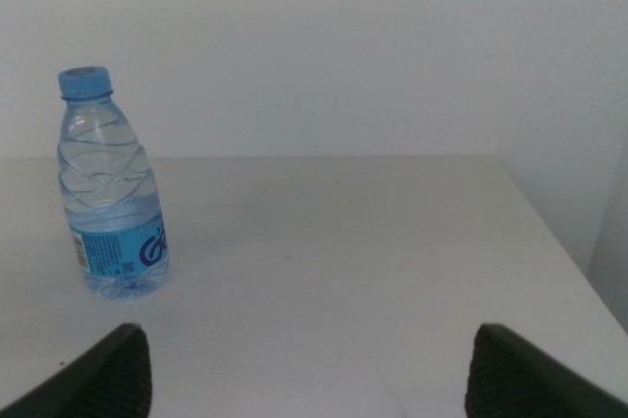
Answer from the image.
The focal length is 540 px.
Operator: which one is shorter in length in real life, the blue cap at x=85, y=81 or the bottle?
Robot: blue cap
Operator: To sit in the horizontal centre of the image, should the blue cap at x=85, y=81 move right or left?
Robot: right
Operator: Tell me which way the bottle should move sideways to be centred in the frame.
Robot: right
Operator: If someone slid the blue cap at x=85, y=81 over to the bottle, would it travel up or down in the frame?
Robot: down
